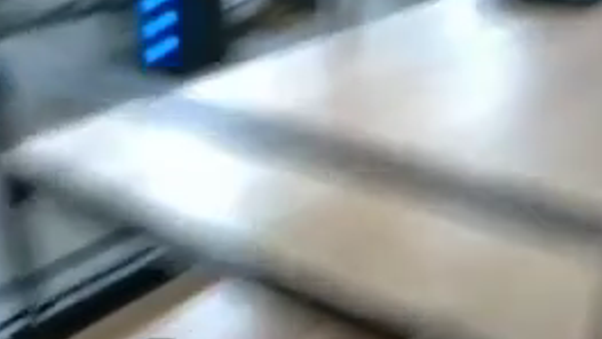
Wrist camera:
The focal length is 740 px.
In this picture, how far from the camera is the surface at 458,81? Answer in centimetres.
About 39.2 cm

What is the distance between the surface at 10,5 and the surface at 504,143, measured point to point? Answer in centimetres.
About 345.4 cm

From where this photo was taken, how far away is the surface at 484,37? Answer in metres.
About 0.474 m

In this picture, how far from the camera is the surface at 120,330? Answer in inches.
About 16.4 in

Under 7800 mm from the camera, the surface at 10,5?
Yes

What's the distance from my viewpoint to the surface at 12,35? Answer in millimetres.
About 3440 mm

